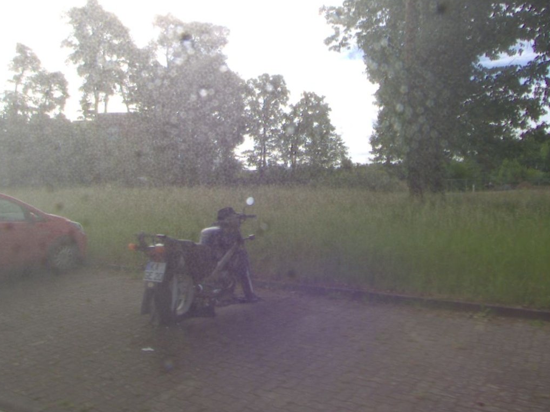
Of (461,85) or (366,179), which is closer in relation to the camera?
(461,85)

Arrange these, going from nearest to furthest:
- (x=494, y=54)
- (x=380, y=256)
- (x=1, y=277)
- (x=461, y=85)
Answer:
1. (x=380, y=256)
2. (x=1, y=277)
3. (x=461, y=85)
4. (x=494, y=54)

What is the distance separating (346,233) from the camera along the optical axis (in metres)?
8.19

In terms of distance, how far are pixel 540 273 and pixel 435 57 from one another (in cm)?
1709

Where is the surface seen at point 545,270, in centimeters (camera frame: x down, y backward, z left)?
(75, -674, -330)

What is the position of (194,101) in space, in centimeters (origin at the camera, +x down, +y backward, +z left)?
(-1202, -6223, 972)

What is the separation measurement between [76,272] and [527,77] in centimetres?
2500

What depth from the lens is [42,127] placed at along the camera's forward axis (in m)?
71.7

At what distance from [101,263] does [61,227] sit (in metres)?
1.03

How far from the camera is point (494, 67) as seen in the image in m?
28.3

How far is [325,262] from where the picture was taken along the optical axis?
769 cm

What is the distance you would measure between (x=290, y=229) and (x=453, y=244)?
7.93 feet

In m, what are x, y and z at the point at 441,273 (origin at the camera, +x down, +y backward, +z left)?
(0.84, -7.15, -2.17)

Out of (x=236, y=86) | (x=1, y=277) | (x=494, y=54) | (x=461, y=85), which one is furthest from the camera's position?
(x=236, y=86)

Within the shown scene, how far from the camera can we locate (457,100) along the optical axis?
20805 mm

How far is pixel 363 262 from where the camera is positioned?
763cm

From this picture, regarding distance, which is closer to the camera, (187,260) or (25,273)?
(187,260)

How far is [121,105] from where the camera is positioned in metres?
68.5

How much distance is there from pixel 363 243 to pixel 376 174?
73.0m

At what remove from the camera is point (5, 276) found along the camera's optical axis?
8.71m

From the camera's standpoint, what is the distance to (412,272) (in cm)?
751

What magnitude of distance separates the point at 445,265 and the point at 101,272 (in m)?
5.58
